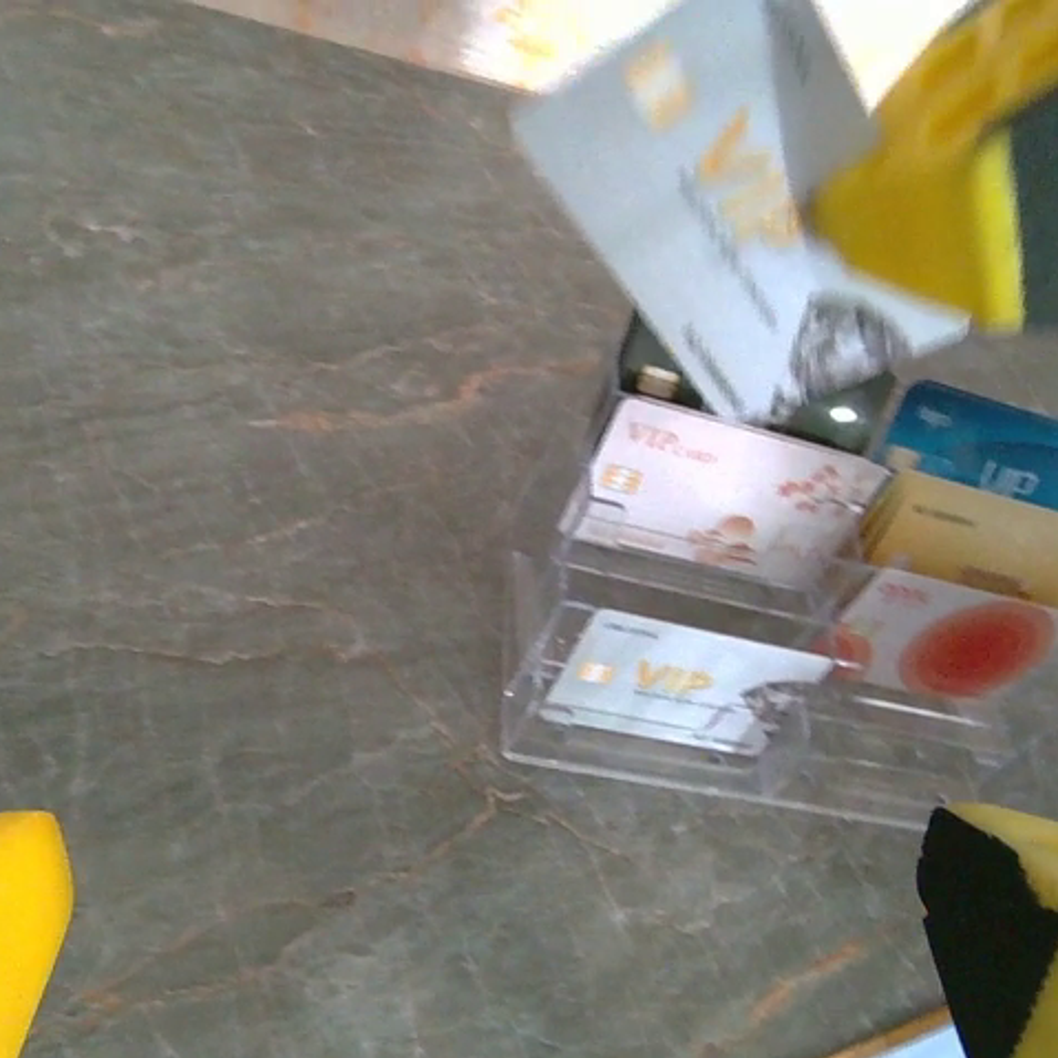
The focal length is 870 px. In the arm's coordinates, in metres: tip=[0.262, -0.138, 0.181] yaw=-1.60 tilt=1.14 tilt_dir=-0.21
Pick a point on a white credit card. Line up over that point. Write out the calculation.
White credit card: pixel (696, 487)
Where the gripper would land: (264, 1049)
Offset right in the image ≈ 0.106 m
Offset up in the image ≈ 0.156 m
Image right, in the arm's axes = (cos(yaw), sin(yaw)) = (cos(-1.60), sin(-1.60)) = (-0.029, -1.000)
Image up, in the arm's axes = (-sin(yaw), cos(yaw)) = (1.000, -0.029)
Move = offset right * image right + offset up * image up = 0.106 * (-0.029, -1.000) + 0.156 * (1.000, -0.029) = (0.153, -0.111) m
Target = tip + move = (0.262, -0.138) + (0.153, -0.111) = (0.415, -0.249) m
Distance to move = sqrt(0.153^2 + (-0.111)^2) = 0.189 m
Already lined up (within 0.02 m)? 0.189 >= 0.02, so no
